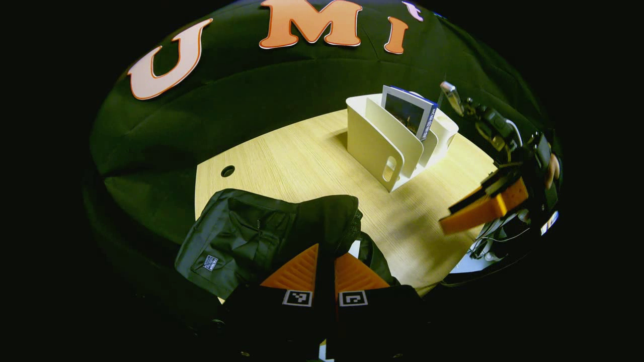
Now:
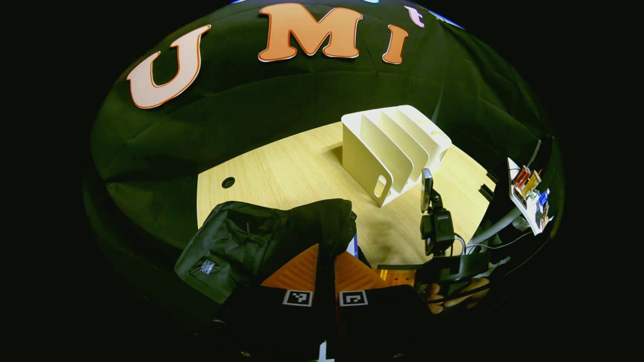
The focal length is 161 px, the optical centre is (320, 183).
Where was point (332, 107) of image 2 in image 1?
[335, 95]
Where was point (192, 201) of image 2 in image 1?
[191, 193]
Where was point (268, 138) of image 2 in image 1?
[269, 125]
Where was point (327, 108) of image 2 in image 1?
[330, 96]
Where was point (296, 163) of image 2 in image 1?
[299, 149]
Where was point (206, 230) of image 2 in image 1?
[204, 221]
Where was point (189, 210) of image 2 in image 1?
[187, 203]
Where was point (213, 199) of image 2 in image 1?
[212, 188]
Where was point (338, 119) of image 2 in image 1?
[341, 106]
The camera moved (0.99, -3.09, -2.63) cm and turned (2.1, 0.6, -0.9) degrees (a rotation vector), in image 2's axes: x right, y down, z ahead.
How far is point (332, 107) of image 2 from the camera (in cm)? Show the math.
Same point in image 1: (335, 95)
Lens distortion: too large to triangulate
Estimated depth ≈ 63.6 cm
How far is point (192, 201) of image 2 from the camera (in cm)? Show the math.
Same point in image 1: (191, 193)
Lens distortion: too large to triangulate
Estimated depth ≈ 51.7 cm
